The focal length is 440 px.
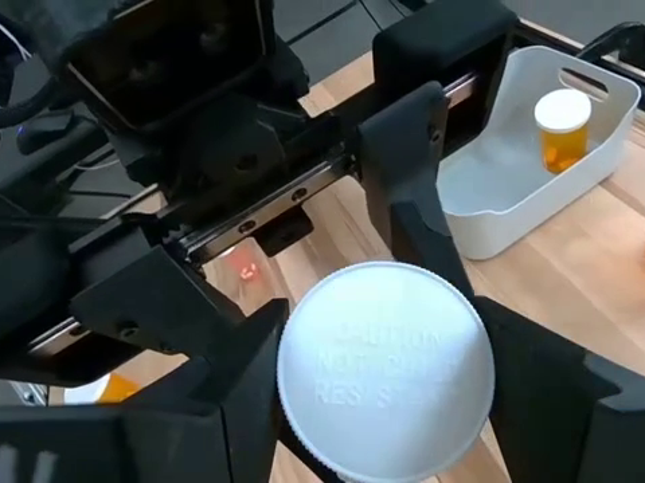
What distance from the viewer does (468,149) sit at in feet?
1.579

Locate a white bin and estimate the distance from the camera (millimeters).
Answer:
[536, 175], 429 millimeters

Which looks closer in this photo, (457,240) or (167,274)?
(167,274)

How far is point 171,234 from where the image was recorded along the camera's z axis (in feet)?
0.461

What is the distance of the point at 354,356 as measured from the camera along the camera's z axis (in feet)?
0.297

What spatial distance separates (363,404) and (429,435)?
14mm

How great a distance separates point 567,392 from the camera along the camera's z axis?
0.205ft

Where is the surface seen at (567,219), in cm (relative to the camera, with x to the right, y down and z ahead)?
(22.7, -2.1, 39.0)

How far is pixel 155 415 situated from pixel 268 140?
0.099 m

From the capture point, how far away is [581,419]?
2.35 inches

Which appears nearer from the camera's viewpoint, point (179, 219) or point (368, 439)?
point (368, 439)

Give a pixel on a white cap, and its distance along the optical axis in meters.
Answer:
(384, 369), 0.089 meters

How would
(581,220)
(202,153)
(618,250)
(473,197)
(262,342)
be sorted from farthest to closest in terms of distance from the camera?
1. (473,197)
2. (581,220)
3. (618,250)
4. (202,153)
5. (262,342)

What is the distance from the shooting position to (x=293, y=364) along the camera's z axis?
0.091 meters

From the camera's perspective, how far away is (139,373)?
486 mm

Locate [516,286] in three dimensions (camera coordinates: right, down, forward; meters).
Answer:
(0.170, 0.039, 0.373)

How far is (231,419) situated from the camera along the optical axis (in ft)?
0.209

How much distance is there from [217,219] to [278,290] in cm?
33.7

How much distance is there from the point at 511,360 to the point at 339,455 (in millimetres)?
39
